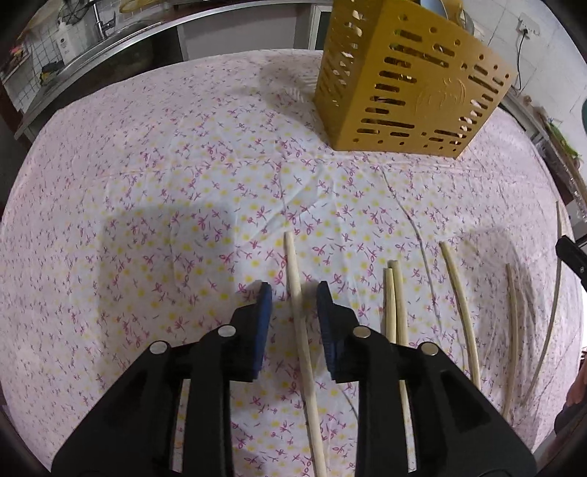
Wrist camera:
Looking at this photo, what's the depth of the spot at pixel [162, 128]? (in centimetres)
Depth: 16.3 cm.
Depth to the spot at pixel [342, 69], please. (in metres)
Close to 0.125 m.
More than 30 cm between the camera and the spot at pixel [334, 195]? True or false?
False
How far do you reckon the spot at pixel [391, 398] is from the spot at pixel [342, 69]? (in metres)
Approximately 0.179 m.
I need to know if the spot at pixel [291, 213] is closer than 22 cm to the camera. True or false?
True
